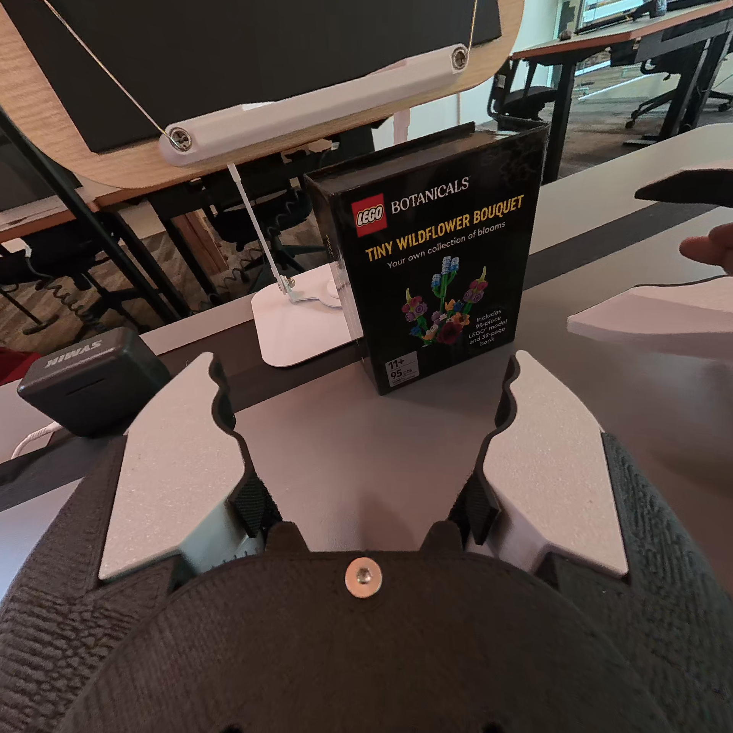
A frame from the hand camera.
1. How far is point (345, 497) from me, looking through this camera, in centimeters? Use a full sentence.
The depth of point (345, 497) is 17.3 centimeters.
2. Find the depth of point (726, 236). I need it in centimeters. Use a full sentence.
Along the camera's viewing axis, point (726, 236) is 15.3 centimeters out.
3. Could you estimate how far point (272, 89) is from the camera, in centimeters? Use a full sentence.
Point (272, 89) lies at roughly 18.9 centimeters from the camera.
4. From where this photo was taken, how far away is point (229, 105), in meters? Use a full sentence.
Relative to the camera, point (229, 105) sits at a depth of 0.185 meters.
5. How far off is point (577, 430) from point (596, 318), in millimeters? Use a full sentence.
The estimated distance from point (577, 430) to point (596, 318) is 56 millimeters.
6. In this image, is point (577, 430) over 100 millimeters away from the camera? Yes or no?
no
